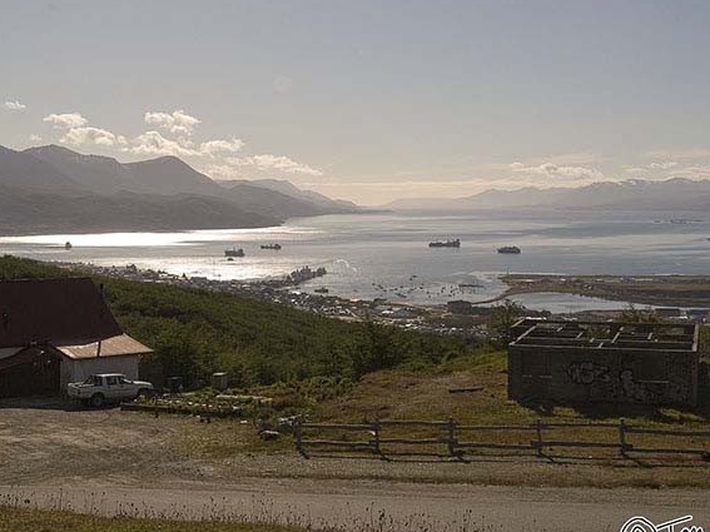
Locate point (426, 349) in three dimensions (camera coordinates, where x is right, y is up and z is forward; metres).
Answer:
(4.29, -5.05, 50.40)

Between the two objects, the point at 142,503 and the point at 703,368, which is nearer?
the point at 142,503

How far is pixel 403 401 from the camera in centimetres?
3150

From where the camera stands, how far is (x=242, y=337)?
58.7 meters

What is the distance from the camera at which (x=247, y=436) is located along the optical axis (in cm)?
2575

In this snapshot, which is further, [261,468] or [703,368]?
[703,368]

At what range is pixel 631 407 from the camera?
29.1 metres

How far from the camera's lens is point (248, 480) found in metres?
20.4

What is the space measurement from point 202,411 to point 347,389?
288 inches

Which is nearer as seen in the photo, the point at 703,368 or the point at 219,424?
the point at 219,424

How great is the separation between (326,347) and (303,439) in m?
34.2

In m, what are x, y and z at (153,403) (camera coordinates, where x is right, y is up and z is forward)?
(-7.64, -5.22, 31.44)

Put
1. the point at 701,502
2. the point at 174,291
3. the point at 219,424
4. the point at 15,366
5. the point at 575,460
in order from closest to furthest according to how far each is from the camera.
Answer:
the point at 701,502
the point at 575,460
the point at 219,424
the point at 15,366
the point at 174,291

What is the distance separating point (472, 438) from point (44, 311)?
932 inches

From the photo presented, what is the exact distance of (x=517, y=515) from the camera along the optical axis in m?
16.6

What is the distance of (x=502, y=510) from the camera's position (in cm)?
1704

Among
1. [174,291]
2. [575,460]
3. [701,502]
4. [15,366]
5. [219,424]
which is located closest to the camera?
[701,502]

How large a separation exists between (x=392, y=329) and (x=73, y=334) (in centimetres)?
1652

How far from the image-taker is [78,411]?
31220 millimetres

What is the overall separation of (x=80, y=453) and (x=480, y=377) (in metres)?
18.2

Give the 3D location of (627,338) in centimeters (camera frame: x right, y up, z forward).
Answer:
(1246, -332, 3853)

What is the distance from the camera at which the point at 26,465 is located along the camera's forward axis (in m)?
22.6

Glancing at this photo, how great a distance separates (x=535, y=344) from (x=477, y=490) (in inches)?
576
